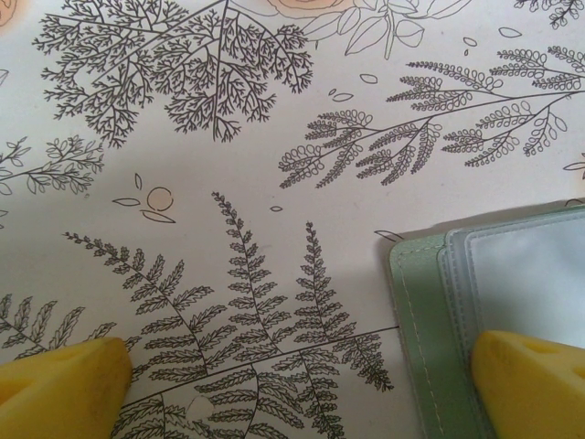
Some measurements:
**Question:** How far is the surface at x=45, y=411 from where the picture was taken?
a. 102 millimeters
b. 65 millimeters
**Answer:** b

**Question:** camera to the surface at x=136, y=153 distance pls
a. 104 millimeters
b. 211 millimeters
c. 52 millimeters
d. 428 millimeters
**Answer:** a

**Question:** From this vantage point, how far off is the surface at x=319, y=247?
a. 100 millimeters
b. 325 millimeters
c. 148 millimeters
d. 220 millimeters
**Answer:** a

**Question:** distance camera the surface at x=377, y=69
a. 109 millimeters
b. 70 millimeters
**Answer:** a

